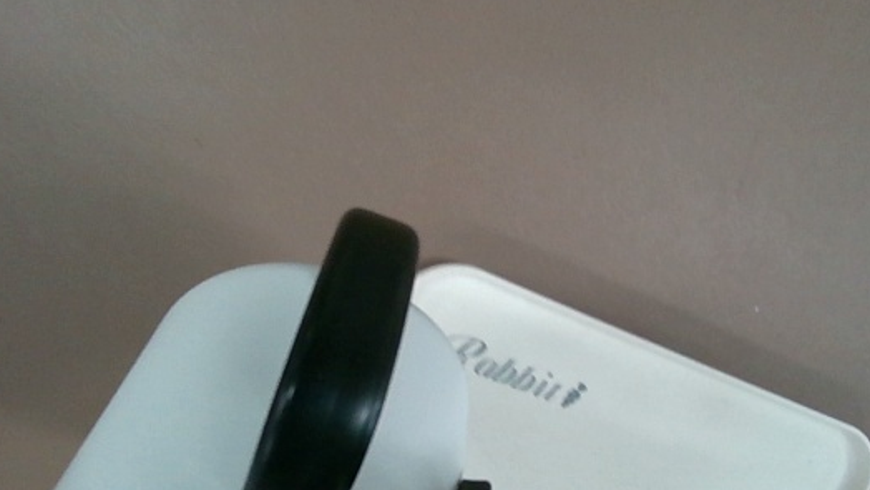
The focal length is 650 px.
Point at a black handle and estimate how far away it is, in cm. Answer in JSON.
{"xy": [324, 411], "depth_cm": 9.3}
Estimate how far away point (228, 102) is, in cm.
29.7
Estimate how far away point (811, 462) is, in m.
0.383
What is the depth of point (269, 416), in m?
0.095
